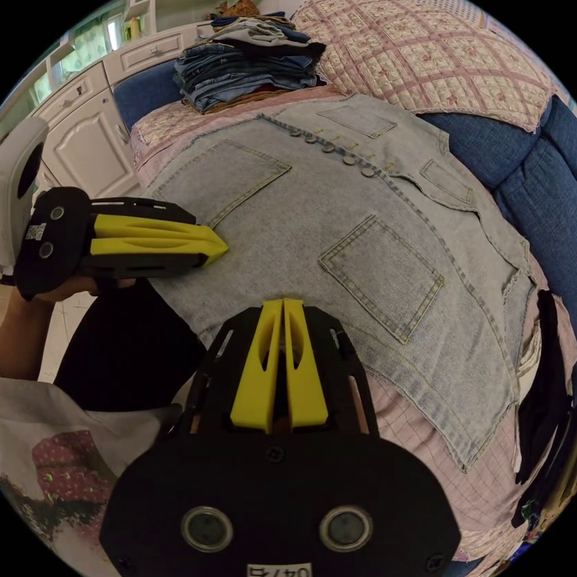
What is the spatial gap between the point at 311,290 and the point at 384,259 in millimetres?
117

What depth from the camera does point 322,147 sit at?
374 mm

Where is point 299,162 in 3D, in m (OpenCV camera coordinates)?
(0.021, -0.242, 0.336)

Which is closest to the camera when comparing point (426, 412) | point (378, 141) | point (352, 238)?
point (426, 412)

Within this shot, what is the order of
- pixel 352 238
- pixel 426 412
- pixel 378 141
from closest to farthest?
pixel 426 412
pixel 352 238
pixel 378 141

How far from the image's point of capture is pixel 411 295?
0.769ft

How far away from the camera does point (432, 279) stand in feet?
0.810

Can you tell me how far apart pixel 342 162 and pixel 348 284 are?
28.2 centimetres

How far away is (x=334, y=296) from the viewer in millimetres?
232

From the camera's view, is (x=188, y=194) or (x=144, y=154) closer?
(x=188, y=194)

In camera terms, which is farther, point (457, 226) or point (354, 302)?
point (457, 226)

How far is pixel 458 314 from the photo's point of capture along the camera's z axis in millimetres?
230

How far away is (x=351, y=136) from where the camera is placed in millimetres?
403

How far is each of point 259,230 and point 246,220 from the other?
0.093 feet

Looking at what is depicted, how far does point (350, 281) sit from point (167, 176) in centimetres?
42.6

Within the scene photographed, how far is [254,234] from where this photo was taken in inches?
10.52

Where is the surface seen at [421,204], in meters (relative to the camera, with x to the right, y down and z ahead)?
(0.260, -0.172, 0.318)

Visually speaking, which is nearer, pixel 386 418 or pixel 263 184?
pixel 386 418

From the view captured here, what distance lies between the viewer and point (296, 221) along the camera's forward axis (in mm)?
276

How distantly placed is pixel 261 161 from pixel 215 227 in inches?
6.77

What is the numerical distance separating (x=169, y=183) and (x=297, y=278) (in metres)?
0.340

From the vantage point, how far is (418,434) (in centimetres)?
17.3

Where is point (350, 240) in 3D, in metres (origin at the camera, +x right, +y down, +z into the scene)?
(0.086, -0.068, 0.265)
